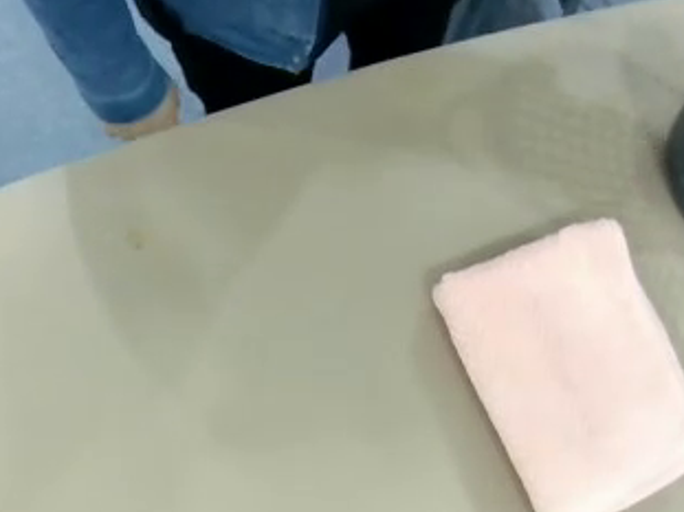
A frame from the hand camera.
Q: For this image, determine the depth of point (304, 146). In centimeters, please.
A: Around 80.6 cm
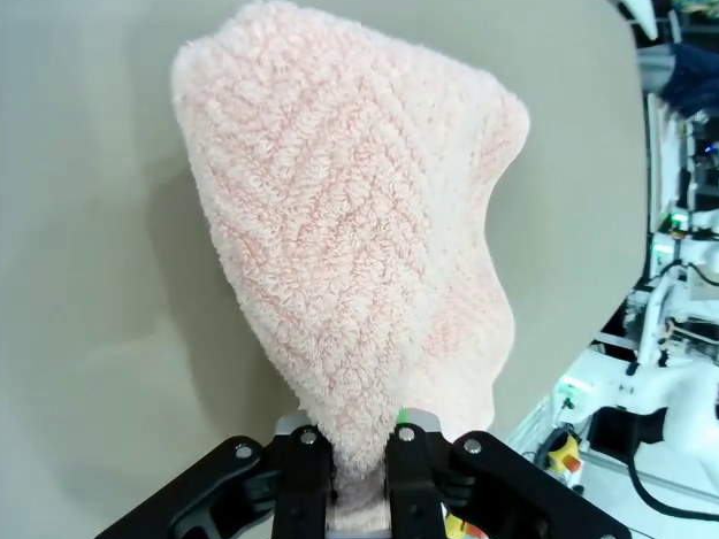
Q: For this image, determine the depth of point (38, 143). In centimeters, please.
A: Around 12.5 cm
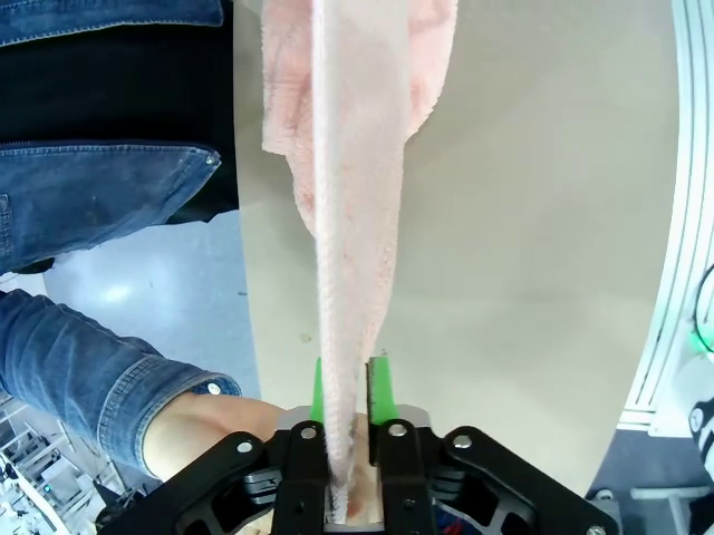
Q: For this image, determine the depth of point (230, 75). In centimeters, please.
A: Around 52.6 cm
